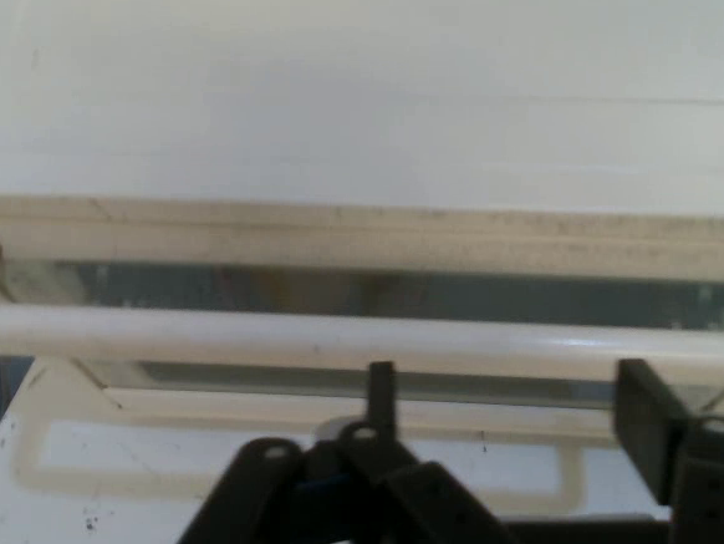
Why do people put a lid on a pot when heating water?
A lid keeps heat in, so the water boils faster.
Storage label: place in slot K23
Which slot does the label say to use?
K23
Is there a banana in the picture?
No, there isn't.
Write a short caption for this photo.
Black gripper near a white bar
How much distance lies between the handle at (345, 336) and the spot at pixel (174, 176), point to point? Give it in m. Round it. Just the number.
0.11
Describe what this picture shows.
A black gripper is in front of a pale, worn surface with a long white horizontal bar running across dark, glassy strips.
Which is the far one, the spot at pixel (597, 442) or the handle at (345, 336)?
spot at pixel (597, 442)
hey which is further back, the spot at pixel (565, 249) or the spot at pixel (489, 452)
spot at pixel (489, 452)
